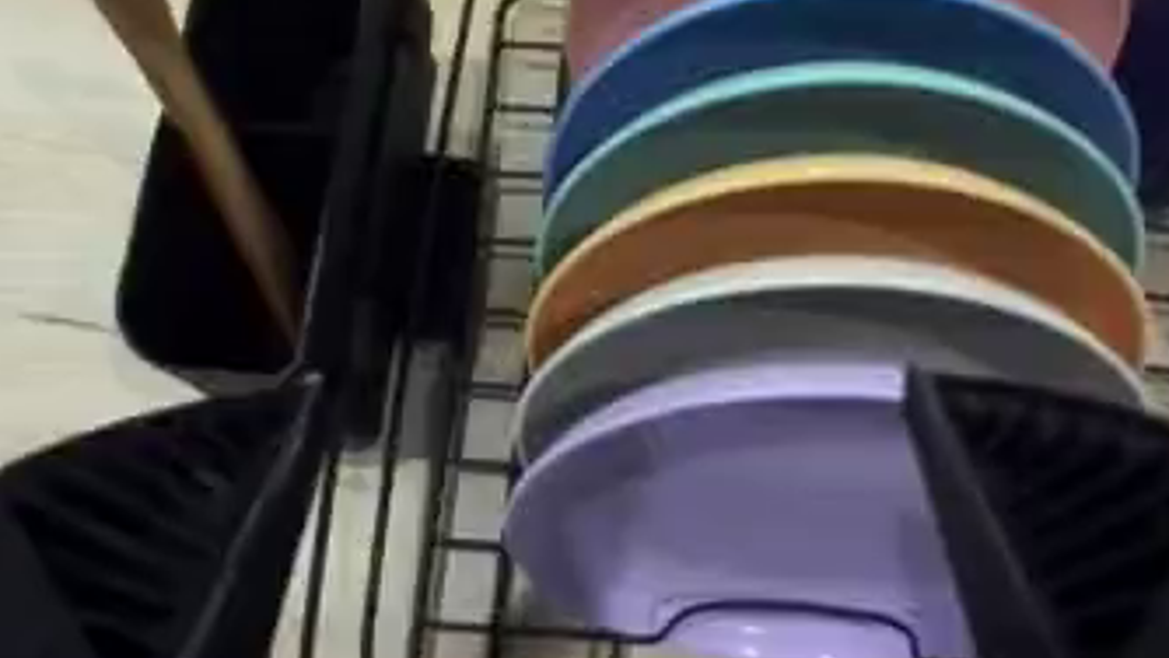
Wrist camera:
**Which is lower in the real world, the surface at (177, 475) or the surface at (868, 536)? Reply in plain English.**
The one that's lower is the surface at (868, 536).

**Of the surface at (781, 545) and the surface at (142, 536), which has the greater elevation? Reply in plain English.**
Of the surface at (781, 545) and the surface at (142, 536), the surface at (142, 536) is higher.

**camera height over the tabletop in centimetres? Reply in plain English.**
The camera is 44.5 cm above the tabletop.

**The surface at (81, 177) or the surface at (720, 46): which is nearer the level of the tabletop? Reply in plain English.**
Of the surface at (81, 177) and the surface at (720, 46), the surface at (81, 177) is lower.

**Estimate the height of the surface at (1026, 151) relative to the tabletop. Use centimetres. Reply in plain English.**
The surface at (1026, 151) is 15.4 cm above the tabletop.

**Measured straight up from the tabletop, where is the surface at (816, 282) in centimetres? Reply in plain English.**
Relative to the tabletop, the height of the surface at (816, 282) is 17.2 cm.

